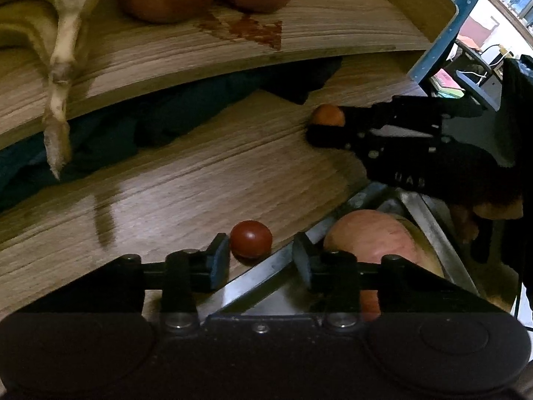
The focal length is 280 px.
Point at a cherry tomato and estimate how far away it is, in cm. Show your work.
Location: (250, 238)
Endpoints: (251, 220), (251, 258)
Span in the image = 258 - 220 = 38 px
True span ≈ 2.3 cm
Depth = focal length * true span / span in the image = 280 * 2.3 / 38 = 16.9 cm
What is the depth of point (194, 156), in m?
0.191
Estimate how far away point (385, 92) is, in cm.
29.9
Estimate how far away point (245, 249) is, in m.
0.155
